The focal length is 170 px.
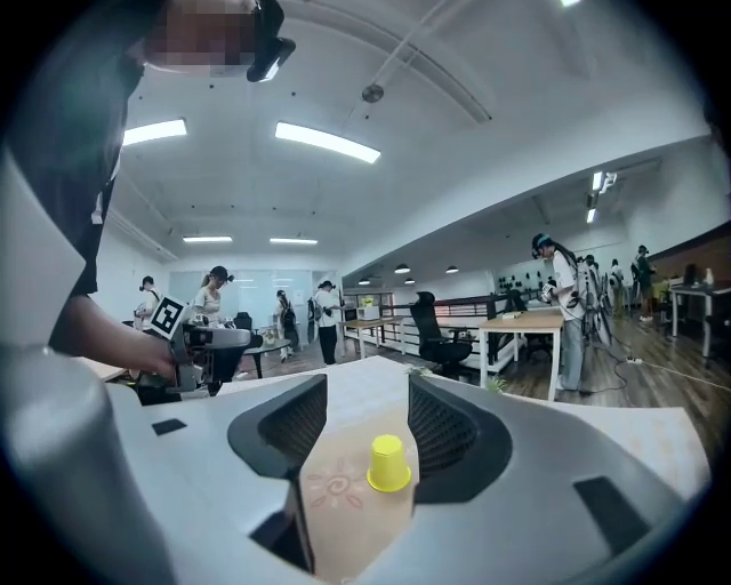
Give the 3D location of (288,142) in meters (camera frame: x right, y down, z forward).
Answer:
(-1.258, -2.423, 2.129)

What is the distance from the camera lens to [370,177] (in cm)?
320.3

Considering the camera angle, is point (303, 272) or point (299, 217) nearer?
point (299, 217)

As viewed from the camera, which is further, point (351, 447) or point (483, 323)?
point (483, 323)

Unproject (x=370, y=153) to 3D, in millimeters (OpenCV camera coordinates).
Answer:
(50, -1660, 1745)

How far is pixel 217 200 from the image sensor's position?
3.047 m

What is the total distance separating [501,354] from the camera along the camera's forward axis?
6.953 ft

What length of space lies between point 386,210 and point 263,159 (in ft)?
8.881

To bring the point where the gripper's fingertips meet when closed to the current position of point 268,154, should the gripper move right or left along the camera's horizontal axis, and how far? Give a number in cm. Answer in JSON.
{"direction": "left", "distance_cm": 168.1}

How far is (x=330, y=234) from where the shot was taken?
5.621 metres

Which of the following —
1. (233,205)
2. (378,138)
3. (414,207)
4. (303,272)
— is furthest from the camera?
(303,272)

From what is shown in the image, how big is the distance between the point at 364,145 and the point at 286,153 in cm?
171.0

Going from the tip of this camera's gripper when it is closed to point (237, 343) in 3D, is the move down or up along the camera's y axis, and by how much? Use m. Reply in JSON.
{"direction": "down", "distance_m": 0.027}

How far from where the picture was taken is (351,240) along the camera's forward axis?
5.350 metres

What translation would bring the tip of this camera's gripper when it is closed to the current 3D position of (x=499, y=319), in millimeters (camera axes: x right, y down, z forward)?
(1505, 251, 1548)

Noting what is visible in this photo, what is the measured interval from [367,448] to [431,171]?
348.8 centimetres

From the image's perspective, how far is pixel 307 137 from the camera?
141.5 cm

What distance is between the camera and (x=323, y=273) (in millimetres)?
5591

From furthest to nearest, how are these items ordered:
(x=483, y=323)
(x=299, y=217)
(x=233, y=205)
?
(x=299, y=217) > (x=233, y=205) > (x=483, y=323)

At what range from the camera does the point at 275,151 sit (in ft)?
7.406

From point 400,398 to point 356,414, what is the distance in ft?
0.490

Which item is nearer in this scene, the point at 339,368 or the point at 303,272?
the point at 339,368

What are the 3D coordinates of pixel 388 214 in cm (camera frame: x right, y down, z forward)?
(50.0, -174.1, 364.3)

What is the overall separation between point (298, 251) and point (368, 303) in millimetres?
3234

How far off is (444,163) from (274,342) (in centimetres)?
351.9

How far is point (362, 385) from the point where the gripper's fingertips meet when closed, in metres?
0.585

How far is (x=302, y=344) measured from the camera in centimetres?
483.5
